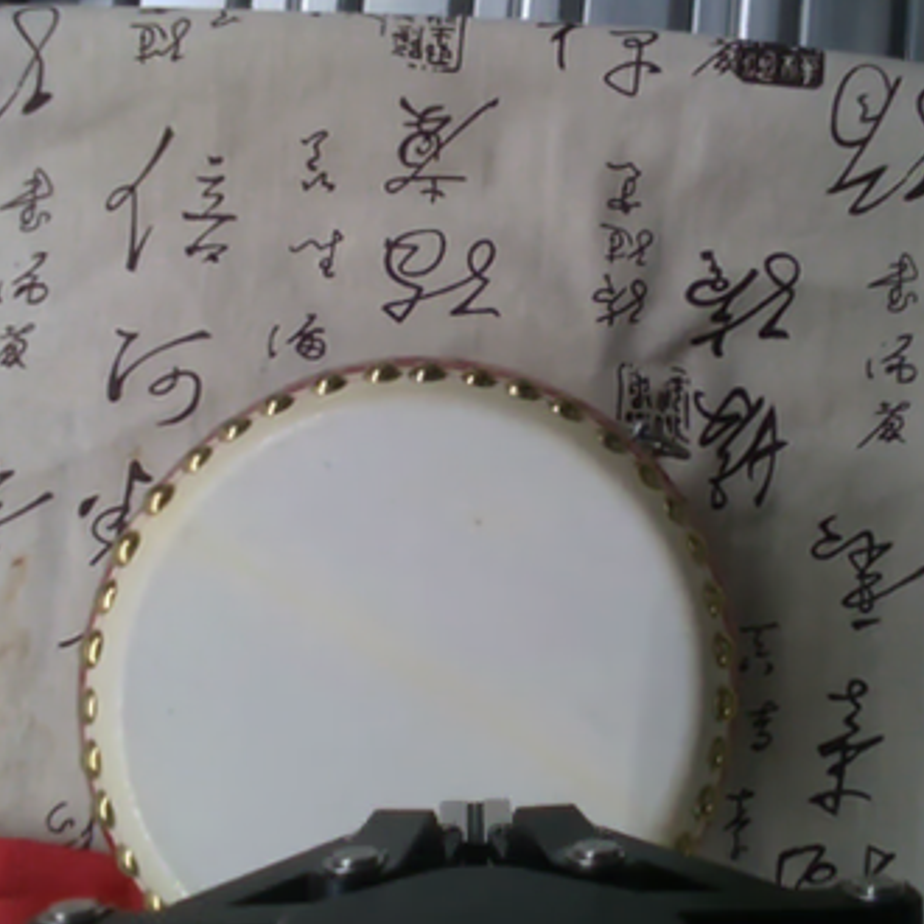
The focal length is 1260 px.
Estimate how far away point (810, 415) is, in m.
0.421
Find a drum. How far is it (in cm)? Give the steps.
Location: (407, 628)
Edges: (82, 652), (717, 585)
Size in the image = √((717 - 82)² + (652 - 585)²) = 639 px
Physical size ≈ 15.5 cm
Depth = focal length · physical size / size in the image = 1260 · 15.5 / 639 = 30.6 cm
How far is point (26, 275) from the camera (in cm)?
42.3
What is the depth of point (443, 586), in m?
0.303
